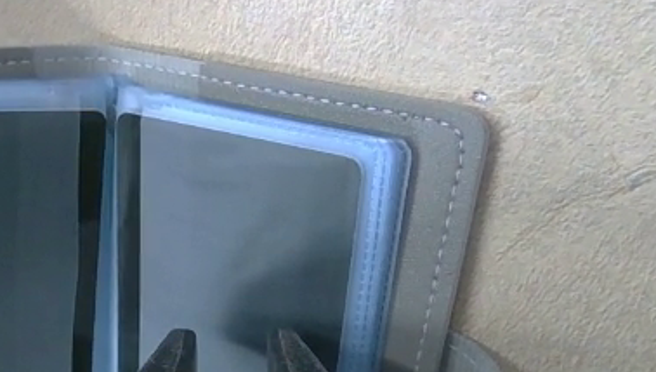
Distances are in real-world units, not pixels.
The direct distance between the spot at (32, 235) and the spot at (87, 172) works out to 2 centimetres.
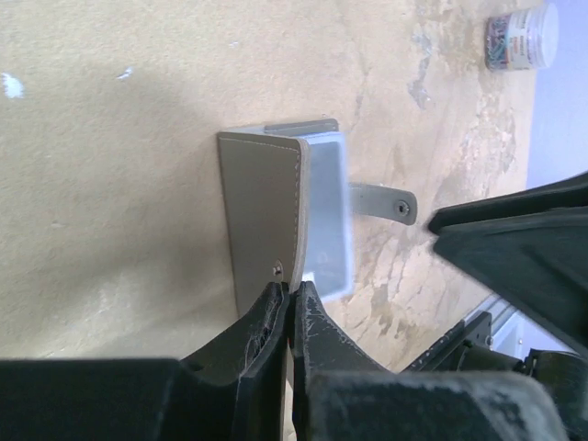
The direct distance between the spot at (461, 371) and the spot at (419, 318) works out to 10 centimetres.
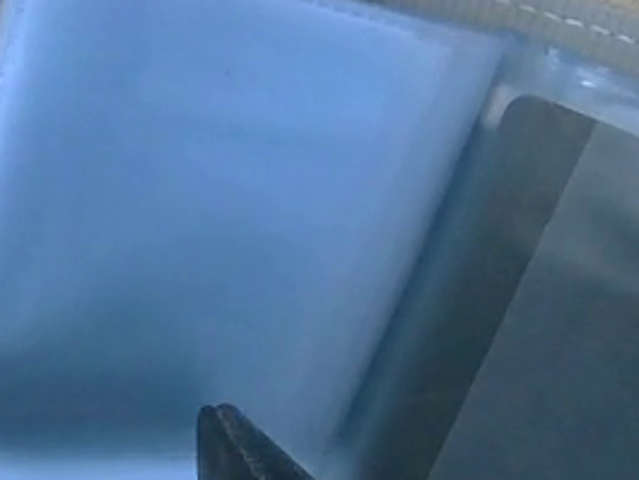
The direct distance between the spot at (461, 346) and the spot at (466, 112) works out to 3 centimetres.
